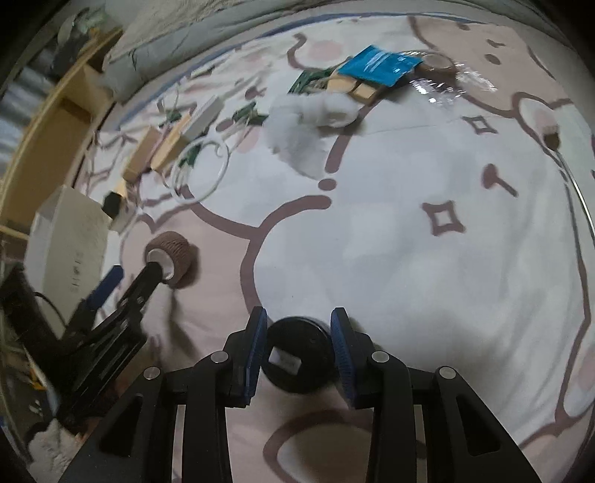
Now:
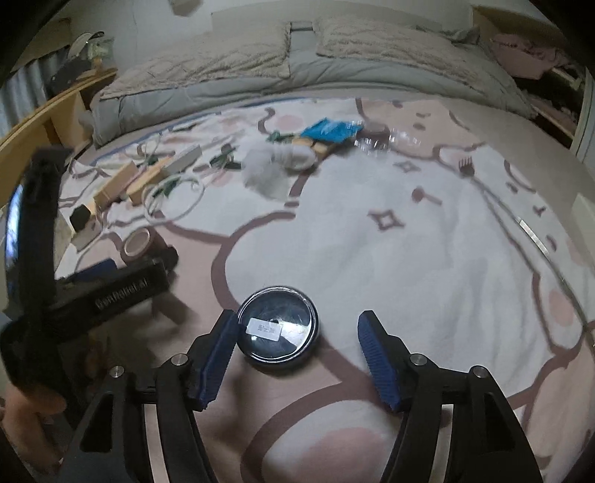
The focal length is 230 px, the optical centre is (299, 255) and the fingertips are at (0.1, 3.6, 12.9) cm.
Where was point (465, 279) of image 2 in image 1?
[513, 318]
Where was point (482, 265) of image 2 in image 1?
[538, 299]
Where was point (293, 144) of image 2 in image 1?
[328, 91]
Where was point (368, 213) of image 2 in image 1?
[422, 205]
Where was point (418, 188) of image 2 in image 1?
[490, 166]
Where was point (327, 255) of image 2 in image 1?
[369, 267]
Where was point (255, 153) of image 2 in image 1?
[278, 113]
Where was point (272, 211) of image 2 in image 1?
[304, 195]
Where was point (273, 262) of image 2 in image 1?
[303, 271]
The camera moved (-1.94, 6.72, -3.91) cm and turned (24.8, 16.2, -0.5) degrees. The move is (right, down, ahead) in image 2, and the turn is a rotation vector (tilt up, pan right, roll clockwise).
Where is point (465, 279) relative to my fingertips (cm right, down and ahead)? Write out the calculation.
Same point in image 1: (513, 318)
Lens distortion: too large to triangulate
Depth ≈ 14.2 cm
Right of the camera ≈ 12.7 cm
Down from the camera ≈ 1.8 cm
Offset = (right, down, depth) - fingertips = (12.7, 1.8, 14.2) - (0.1, 3.6, 12.9) = (12.6, -1.8, 1.3) cm
Is that point where the fingertips would close? no
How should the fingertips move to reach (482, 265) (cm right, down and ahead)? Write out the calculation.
Same point in image 1: (538, 299)
Lens distortion: too large to triangulate
Depth ≈ 14.7 cm
Right of the camera ≈ 15.2 cm
Down from the camera ≈ 0.8 cm
Offset = (right, down, depth) - fingertips = (15.2, 0.8, 14.7) - (0.1, 3.6, 12.9) = (15.1, -2.8, 1.8) cm
Is that point where the fingertips would close? no
